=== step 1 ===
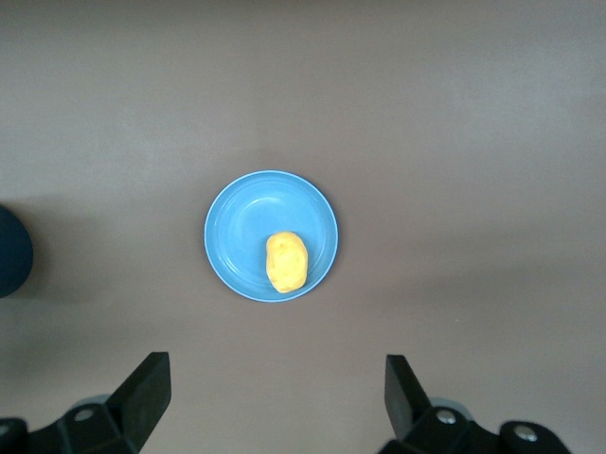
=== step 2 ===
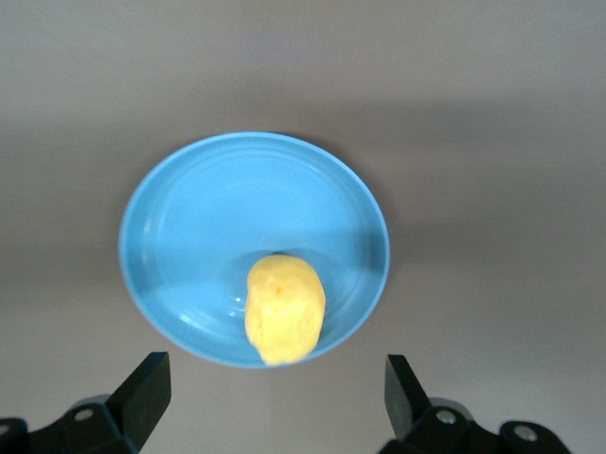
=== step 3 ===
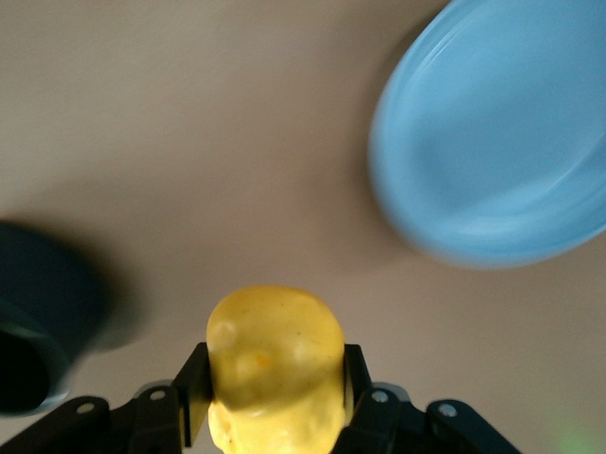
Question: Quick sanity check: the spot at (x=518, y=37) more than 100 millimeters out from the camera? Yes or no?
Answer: Yes

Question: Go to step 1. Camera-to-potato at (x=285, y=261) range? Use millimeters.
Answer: It's roughly 523 millimeters from the lens.

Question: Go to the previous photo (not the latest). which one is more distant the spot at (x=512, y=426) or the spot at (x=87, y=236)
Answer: the spot at (x=87, y=236)

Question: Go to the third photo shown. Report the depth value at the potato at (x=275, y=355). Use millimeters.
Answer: Maybe 132 millimeters.

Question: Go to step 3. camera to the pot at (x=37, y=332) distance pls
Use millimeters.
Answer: It's 284 millimeters away.

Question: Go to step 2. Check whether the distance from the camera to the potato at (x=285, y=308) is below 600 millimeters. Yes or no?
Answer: Yes

